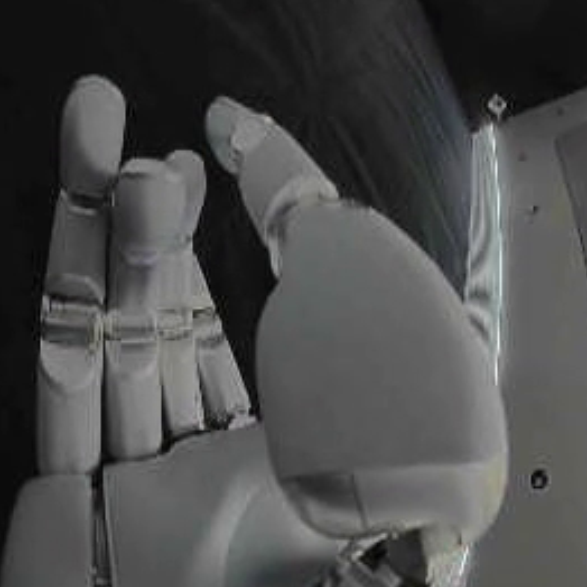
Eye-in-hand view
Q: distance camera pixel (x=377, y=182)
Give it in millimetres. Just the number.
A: 1050
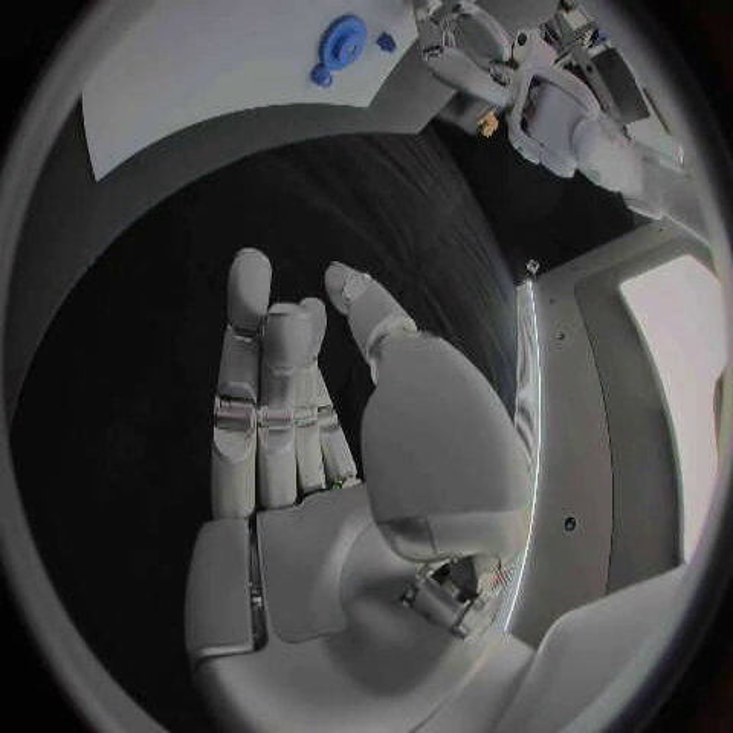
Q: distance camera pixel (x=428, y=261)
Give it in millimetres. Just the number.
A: 996
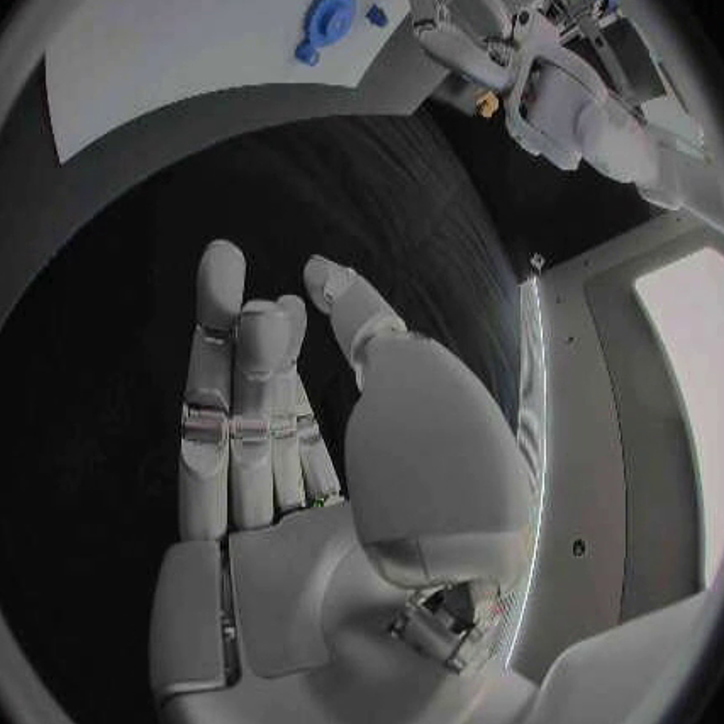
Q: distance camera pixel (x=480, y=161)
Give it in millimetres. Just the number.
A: 2012
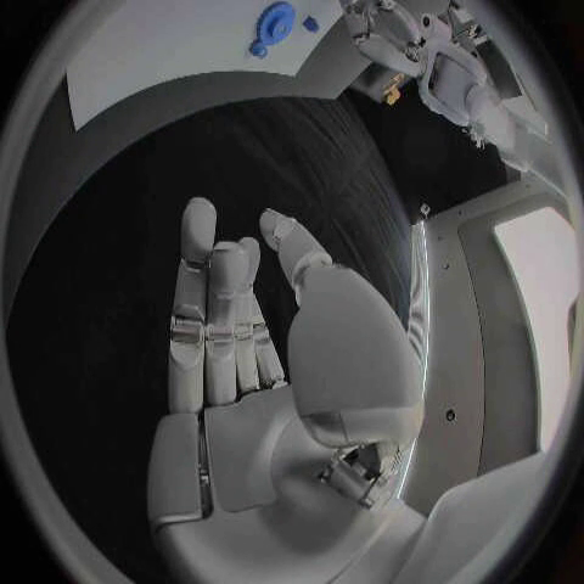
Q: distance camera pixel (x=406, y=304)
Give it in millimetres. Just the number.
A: 1471
